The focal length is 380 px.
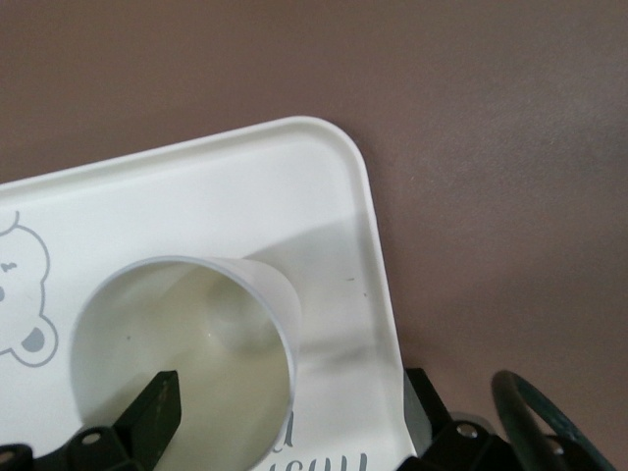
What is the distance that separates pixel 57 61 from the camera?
0.211 m

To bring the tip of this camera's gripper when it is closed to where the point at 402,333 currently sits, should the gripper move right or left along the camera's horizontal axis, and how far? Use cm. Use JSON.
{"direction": "right", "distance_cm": 5.6}

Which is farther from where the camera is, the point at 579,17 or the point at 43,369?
the point at 43,369

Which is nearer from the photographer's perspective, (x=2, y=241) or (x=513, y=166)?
(x=513, y=166)

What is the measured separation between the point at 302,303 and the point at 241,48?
0.139 meters

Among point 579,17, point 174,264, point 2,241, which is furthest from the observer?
point 2,241

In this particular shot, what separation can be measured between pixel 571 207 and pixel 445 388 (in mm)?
111

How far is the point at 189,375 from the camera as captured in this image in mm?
174

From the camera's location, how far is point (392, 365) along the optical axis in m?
0.194

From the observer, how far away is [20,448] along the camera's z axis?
0.099m

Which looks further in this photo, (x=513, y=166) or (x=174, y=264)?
(x=513, y=166)

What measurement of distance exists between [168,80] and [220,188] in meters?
0.066

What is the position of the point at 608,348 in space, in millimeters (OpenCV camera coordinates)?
(145, 56, 187)

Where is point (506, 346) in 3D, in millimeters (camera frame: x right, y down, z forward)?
(97, 56, 192)

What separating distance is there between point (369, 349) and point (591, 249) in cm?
12.1

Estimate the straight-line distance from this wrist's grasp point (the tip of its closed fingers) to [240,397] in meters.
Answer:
0.024

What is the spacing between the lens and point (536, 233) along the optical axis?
188 mm

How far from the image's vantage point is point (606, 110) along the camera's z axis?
0.182 m

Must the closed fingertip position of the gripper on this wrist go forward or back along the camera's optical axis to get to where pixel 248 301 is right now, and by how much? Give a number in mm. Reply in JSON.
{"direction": "forward", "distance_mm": 37}

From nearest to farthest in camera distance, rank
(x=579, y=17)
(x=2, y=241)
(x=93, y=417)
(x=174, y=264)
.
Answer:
(x=93, y=417) < (x=174, y=264) < (x=579, y=17) < (x=2, y=241)

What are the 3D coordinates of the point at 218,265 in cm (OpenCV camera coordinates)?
(-3.9, 1.1, 14.9)

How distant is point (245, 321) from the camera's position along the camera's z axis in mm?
201

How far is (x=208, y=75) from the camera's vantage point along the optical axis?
0.202 metres

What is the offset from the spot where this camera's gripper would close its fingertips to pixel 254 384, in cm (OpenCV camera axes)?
(-1.8, 0.8, 1.0)

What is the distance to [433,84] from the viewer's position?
0.190 meters

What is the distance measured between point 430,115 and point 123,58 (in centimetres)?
16.9

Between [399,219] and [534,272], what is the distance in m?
0.072
